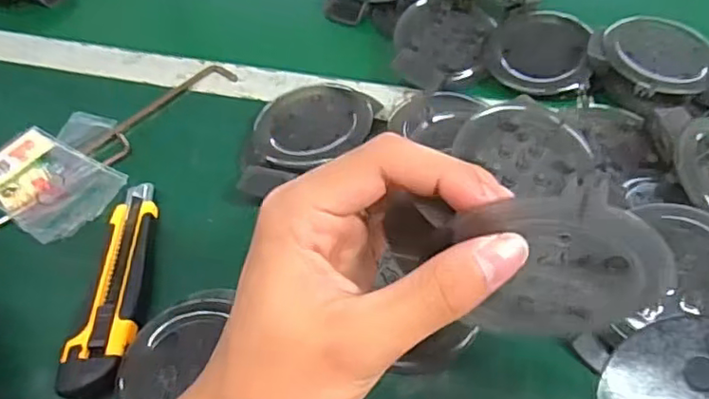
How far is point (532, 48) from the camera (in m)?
0.475
